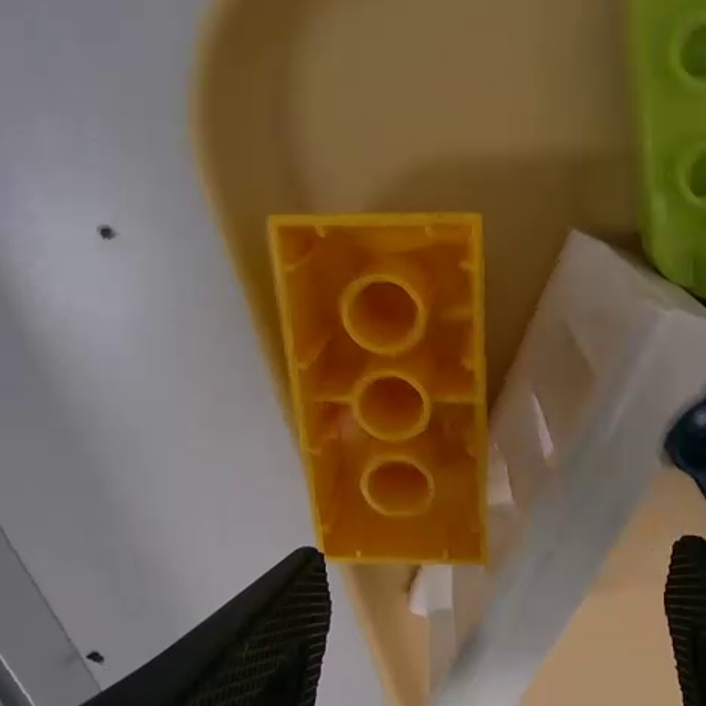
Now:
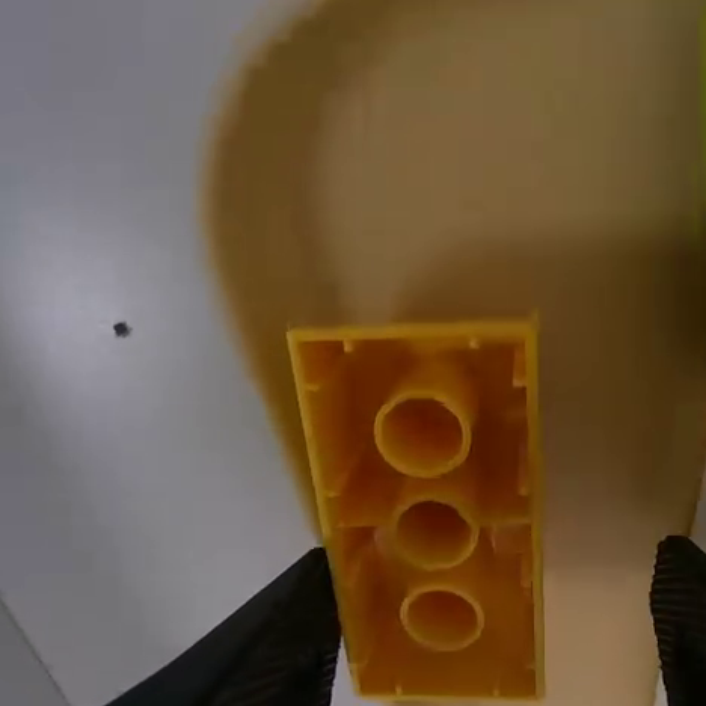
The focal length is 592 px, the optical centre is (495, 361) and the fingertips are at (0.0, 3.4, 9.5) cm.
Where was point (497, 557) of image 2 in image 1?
[447, 441]
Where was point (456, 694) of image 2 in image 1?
[409, 558]
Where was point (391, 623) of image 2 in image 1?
[352, 494]
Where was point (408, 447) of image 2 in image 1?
[371, 326]
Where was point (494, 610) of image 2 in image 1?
[443, 484]
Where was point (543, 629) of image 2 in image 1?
[487, 493]
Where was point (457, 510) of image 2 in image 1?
[412, 384]
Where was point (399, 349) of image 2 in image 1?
[364, 246]
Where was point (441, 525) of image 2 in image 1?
[398, 403]
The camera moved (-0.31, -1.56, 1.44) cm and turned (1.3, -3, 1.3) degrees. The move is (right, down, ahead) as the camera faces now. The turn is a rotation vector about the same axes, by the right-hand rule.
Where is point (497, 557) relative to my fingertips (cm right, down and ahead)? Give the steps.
Same point in image 1: (447, 441)
Lens distortion: small
With the camera's turn undone = (447, 441) rotated by (-1.3, 3, -1.3) degrees = (480, 455)
Disparity in y = 455 − 557 = -102 px
Pixels from centre = 455 − 361 = 94 px
Depth = (focal length × move down − pixels from centre × move ahead) ÷ disparity = (592 × (-1.56) − 94 × 1.44) ÷ (-102) = (-923.52 − 135.36) ÷ (-102) = -1058.88 ÷ (-102) = 10.4 cm
Right of the camera = (x − centre x) × depth ÷ focal length = (497 − 495) × 10.4 ÷ 592 = 0.0 cm
Down from the camera = (y − centre y) × depth ÷ focal length = (557 − 361) × 10.4 ÷ 592 = 3.4 cm
Offset = (right, down, depth) − fingertips = (0.0, 3.4, 10.4) − (0.0, 3.4, 9.5) = (0.0, 0.0, 0.9) cm
Between the fingers? maybe
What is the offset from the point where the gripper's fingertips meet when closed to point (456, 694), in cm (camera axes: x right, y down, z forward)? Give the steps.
Same point in image 1: (409, 558)
Lens distortion: small
With the camera's turn undone = (409, 558) rotated by (-1.3, 3, -1.3) degrees = (445, 573)
Disparity in y = 573 − 694 = -121 px
Pixels from centre = 573 − 361 = 212 px
Depth = (focal length × move down − pixels from centre × move ahead) ÷ disparity = (592 × (-1.56) − 212 × 1.44) ÷ (-121) = (-923.52 − 305.28) ÷ (-121) = -1228.8 ÷ (-121) = 10.2 cm
Right of the camera = (x − centre x) × depth ÷ focal length = (456 − 495) × 10.2 ÷ 592 = -0.7 cm
Down from the camera = (y − centre y) × depth ÷ focal length = (694 − 361) × 10.2 ÷ 592 = 5.7 cm
Offset = (right, down, depth) − fingertips = (-0.7, 5.7, 10.2) − (0.0, 3.4, 9.5) = (-0.7, 2.3, 0.7) cm
Between the fingers? no
